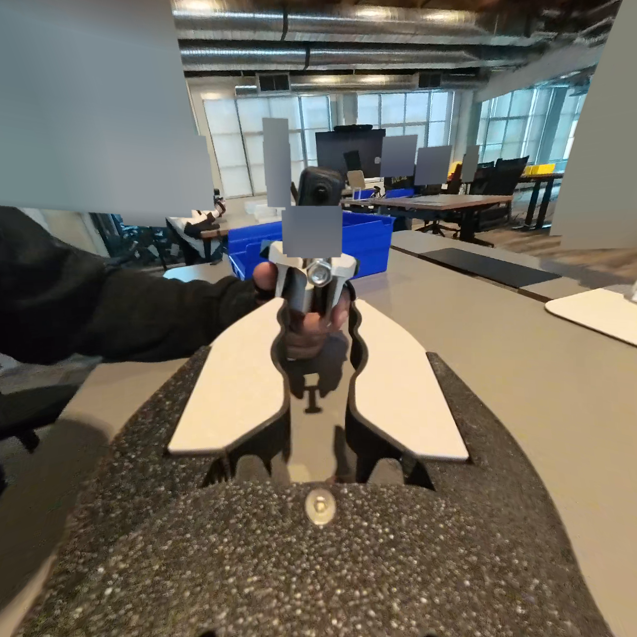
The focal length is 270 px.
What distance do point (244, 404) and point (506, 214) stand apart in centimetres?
360.2

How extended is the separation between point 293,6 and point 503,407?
17.433 feet

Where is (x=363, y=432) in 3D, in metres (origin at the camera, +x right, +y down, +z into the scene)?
(0.012, 0.030, 0.069)

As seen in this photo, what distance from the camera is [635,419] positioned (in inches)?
7.70

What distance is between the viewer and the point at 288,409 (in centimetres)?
7.4

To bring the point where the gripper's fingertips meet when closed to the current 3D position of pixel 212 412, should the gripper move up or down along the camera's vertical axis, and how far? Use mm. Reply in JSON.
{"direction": "down", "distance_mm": 35}

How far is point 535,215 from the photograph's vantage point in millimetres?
4484

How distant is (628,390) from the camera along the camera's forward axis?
219mm

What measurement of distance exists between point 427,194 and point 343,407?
3.744 m

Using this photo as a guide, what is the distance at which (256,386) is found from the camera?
77 millimetres

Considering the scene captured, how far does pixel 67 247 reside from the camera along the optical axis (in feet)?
1.017

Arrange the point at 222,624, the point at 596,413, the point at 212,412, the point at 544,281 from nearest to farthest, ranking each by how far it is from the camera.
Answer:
the point at 222,624 < the point at 212,412 < the point at 596,413 < the point at 544,281

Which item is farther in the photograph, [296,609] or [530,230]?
[530,230]

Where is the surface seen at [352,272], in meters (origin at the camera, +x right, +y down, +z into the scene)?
(0.025, -0.033, 0.193)

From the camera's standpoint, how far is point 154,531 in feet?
0.147

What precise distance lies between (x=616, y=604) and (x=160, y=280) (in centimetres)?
43.3

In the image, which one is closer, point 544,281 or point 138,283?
point 138,283

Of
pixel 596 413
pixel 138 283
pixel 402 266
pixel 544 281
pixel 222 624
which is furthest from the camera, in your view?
pixel 402 266

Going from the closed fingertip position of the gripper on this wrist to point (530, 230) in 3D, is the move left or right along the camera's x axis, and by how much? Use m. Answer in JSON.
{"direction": "right", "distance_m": 3.200}

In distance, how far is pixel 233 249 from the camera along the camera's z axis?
1.927 feet

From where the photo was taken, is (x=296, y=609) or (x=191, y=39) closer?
(x=296, y=609)

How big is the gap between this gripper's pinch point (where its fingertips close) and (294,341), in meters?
0.122

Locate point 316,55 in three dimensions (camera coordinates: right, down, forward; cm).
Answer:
(-3.0, -428.7, 436.3)

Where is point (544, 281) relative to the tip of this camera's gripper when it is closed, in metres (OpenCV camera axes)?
(0.360, -0.048, 0.282)

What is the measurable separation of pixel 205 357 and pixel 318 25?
17.863 feet

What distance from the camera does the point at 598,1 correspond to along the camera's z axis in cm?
404.0

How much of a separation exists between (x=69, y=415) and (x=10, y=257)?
0.159m
